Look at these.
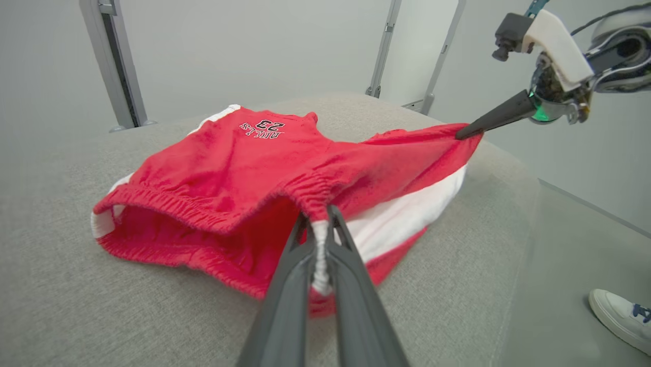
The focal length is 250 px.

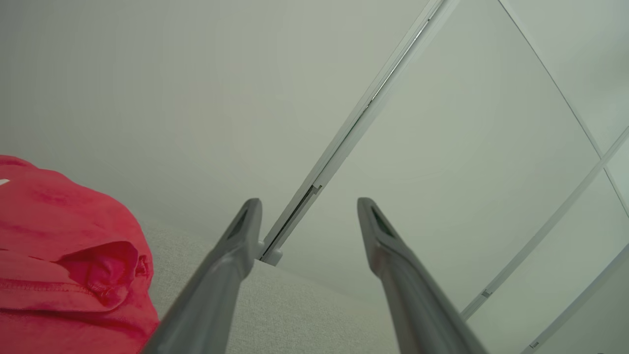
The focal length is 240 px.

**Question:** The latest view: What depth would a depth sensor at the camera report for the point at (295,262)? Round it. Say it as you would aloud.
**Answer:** Eighty-four centimetres

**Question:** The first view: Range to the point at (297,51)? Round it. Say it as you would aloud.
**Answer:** Eighty centimetres

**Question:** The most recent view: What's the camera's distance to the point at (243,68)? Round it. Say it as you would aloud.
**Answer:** Fifty-nine centimetres

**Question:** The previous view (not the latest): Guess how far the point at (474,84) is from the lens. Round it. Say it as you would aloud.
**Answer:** One hundred two centimetres

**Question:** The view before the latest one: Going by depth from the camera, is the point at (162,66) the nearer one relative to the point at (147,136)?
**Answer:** No

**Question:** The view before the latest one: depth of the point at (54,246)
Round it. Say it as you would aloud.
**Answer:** Sixteen centimetres

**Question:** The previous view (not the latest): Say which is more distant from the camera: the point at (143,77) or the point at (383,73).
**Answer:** The point at (383,73)

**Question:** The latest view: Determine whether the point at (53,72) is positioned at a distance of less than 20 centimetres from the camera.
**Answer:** No

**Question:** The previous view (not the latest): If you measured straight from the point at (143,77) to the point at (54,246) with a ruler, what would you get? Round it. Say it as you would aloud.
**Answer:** Fifty-five centimetres

